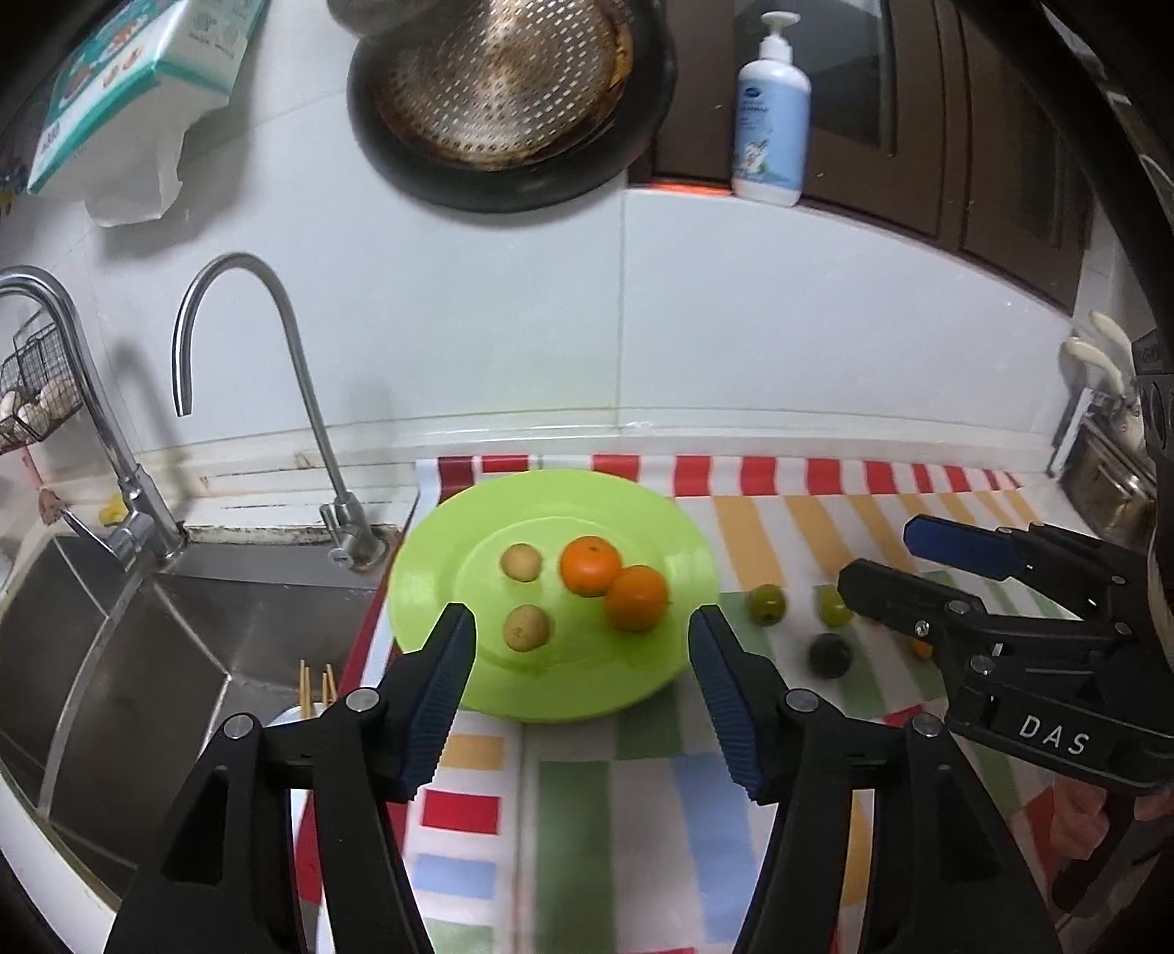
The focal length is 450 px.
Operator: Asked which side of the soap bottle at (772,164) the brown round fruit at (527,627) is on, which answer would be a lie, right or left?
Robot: right
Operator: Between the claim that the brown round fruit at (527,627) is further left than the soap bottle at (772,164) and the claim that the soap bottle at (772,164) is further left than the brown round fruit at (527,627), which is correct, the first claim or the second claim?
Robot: the first claim
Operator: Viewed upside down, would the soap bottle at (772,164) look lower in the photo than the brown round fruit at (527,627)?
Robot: yes
